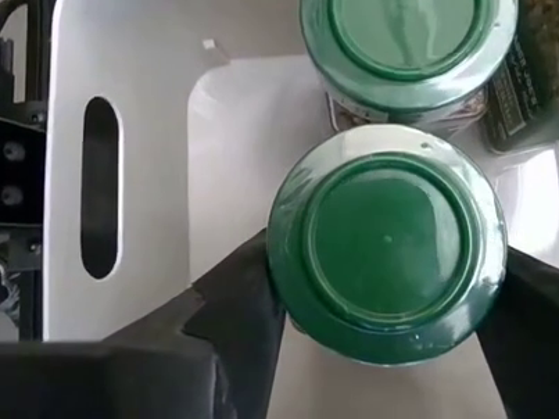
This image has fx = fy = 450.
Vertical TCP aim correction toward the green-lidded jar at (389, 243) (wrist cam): Up.
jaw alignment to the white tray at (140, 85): Left: 82 millimeters / up: 27 millimeters.
